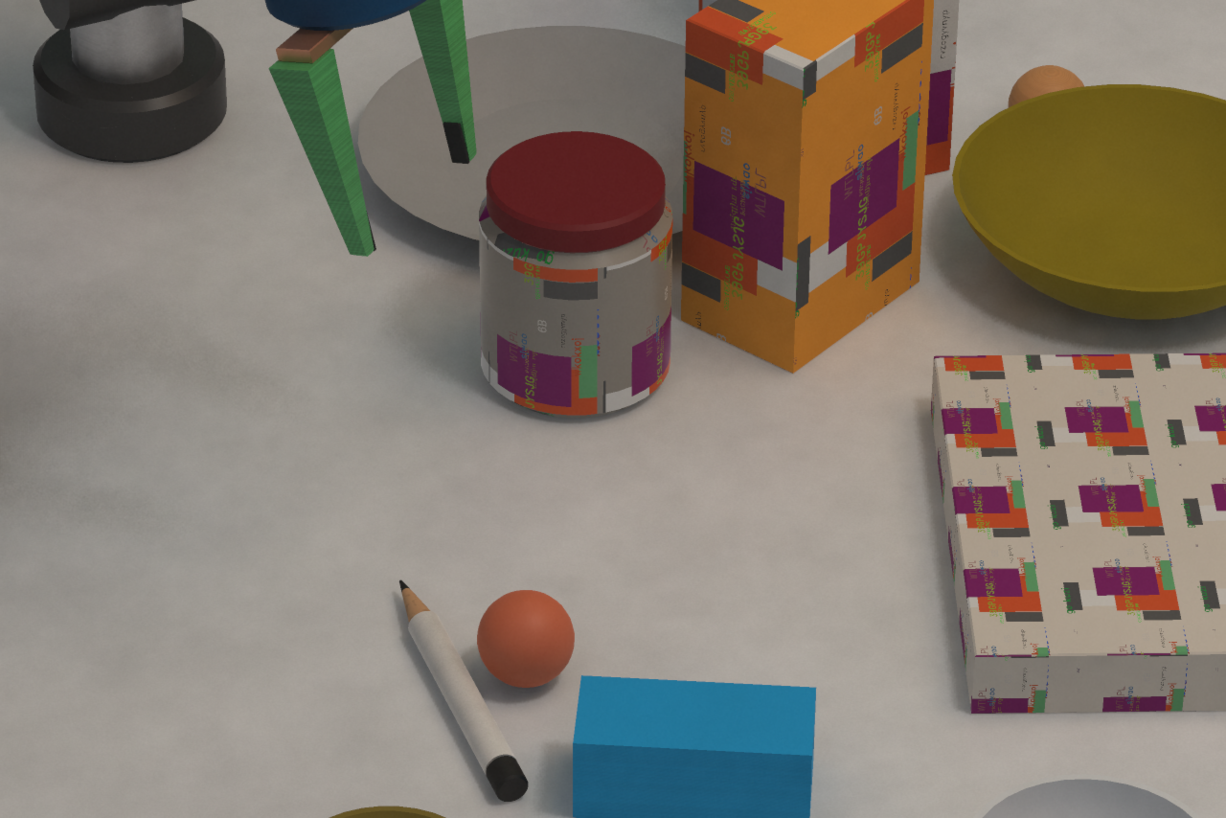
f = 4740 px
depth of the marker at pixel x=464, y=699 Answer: approximately 1.95m
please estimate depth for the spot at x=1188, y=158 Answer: approximately 2.27m
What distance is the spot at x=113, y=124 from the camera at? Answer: approximately 2.28m
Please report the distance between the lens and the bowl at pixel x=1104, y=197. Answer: approximately 2.27m
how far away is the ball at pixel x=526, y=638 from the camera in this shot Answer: approximately 1.95m
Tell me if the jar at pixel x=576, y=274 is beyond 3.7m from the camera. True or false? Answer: false
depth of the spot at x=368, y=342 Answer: approximately 2.18m
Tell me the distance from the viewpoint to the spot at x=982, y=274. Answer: approximately 2.23m
